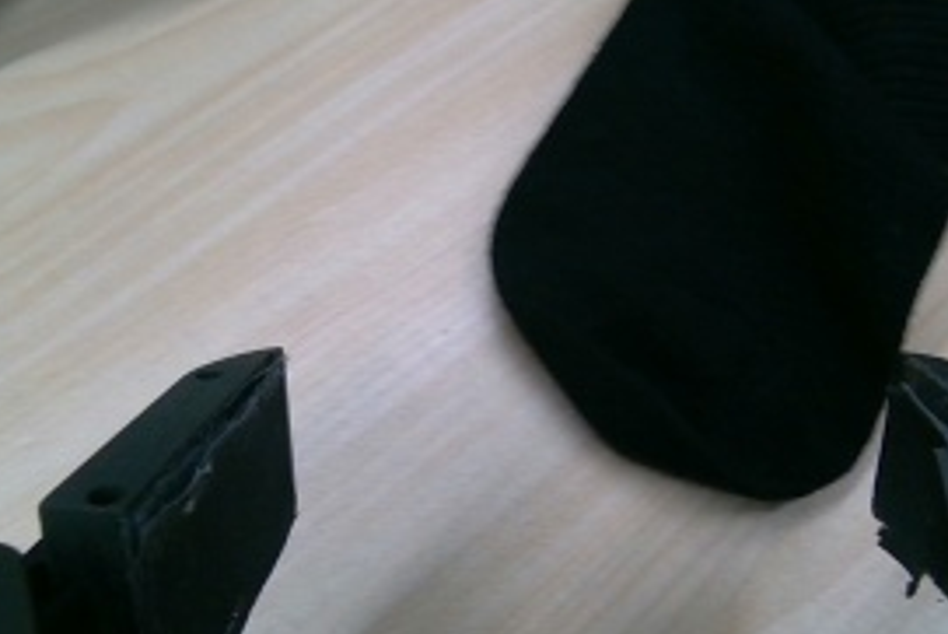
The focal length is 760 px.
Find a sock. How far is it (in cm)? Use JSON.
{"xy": [715, 236], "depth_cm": 15.6}
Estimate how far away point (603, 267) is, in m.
0.152
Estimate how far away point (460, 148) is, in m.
0.171
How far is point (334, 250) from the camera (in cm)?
15.7
